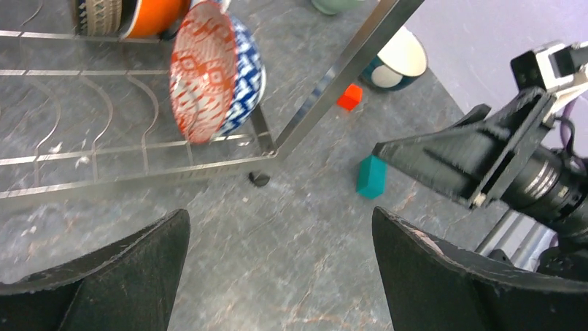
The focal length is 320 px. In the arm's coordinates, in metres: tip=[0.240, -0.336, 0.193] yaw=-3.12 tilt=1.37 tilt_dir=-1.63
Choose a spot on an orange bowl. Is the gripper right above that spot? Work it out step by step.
Orange bowl: at (161, 14)
Where the gripper would land: (209, 277)
Gap right in the picture: about -0.081 m
Gap up in the picture: about 0.210 m
Picture right, in the arm's axes = (cos(yaw), sin(yaw)) = (cos(-3.12), sin(-3.12)) = (-1.000, -0.022)
Picture up, in the arm's axes = (-sin(yaw), cos(yaw)) = (0.022, -1.000)
Move = gap right * picture right + gap up * picture up = -0.081 * (-1.000, -0.022) + 0.210 * (0.022, -1.000) = (0.086, -0.208) m
Target = tip + move = (0.240, -0.336) + (0.086, -0.208) = (0.326, -0.544) m
Distance to move = sqrt(0.086^2 + (-0.208)^2) = 0.225 m
Lined up (within 0.02 m)? 0.225 >= 0.02, so no
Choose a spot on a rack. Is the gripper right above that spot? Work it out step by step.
Rack: at (65, 144)
Where the gripper would land: (209, 277)
Gap right in the picture: about -0.147 m
Gap up in the picture: about 0.111 m
Picture right, in the arm's axes = (cos(yaw), sin(yaw)) = (cos(-3.12), sin(-3.12)) = (-1.000, -0.022)
Picture up, in the arm's axes = (-sin(yaw), cos(yaw)) = (0.022, -1.000)
Move = gap right * picture right + gap up * picture up = -0.147 * (-1.000, -0.022) + 0.111 * (0.022, -1.000) = (0.149, -0.108) m
Target = tip + move = (0.240, -0.336) + (0.149, -0.108) = (0.389, -0.444) m
Distance to move = sqrt(0.149^2 + (-0.108)^2) = 0.184 m
Lined up (within 0.02 m)? 0.184 >= 0.02, so no
